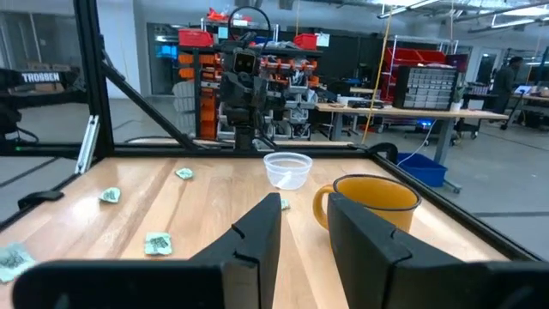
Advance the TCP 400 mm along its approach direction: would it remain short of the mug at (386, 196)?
nope

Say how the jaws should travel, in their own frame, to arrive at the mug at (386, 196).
right 151 mm, down 144 mm and forward 265 mm

